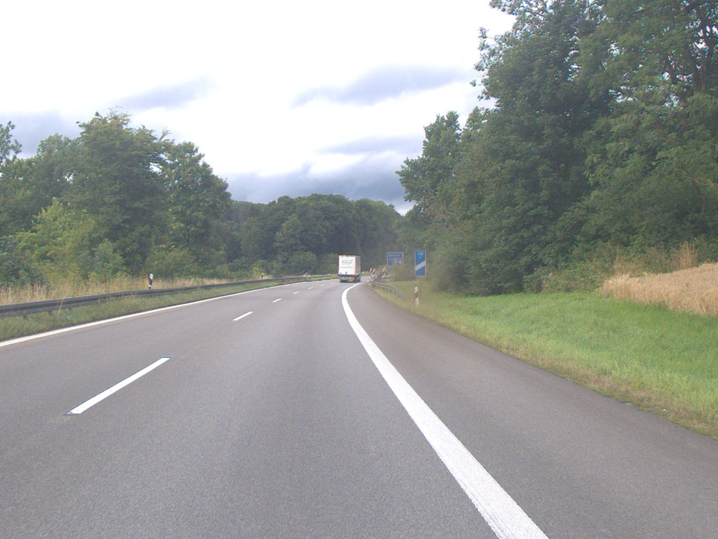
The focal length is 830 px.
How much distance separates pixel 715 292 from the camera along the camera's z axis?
18703mm

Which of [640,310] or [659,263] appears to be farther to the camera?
[659,263]

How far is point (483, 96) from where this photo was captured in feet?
151

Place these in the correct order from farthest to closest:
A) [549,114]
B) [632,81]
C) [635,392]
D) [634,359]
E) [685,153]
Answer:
[549,114]
[632,81]
[685,153]
[634,359]
[635,392]

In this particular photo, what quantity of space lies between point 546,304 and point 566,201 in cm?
1440

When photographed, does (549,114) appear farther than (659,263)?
Yes

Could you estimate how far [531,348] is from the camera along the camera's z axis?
16425mm

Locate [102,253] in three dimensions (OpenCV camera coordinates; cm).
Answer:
(-1254, -76, 3985)

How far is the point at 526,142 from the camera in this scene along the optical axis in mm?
37579

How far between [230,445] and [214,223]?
6717 cm

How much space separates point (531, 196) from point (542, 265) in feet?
9.81

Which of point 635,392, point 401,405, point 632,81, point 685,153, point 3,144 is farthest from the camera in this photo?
point 3,144

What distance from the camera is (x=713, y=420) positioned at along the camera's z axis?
29.5 ft

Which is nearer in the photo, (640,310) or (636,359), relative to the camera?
(636,359)

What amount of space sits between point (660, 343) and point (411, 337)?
7204mm

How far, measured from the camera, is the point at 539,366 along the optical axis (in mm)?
14179

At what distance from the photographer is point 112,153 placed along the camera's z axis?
4554cm

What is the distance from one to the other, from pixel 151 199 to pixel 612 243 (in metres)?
25.7

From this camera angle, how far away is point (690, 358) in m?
13.1

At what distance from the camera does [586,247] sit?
1346 inches

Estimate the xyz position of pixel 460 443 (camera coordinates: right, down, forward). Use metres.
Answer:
(0.93, 1.53, 7.67)

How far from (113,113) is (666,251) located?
32.6m

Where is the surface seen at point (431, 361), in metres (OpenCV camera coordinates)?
(1.30, 1.57, 14.93)
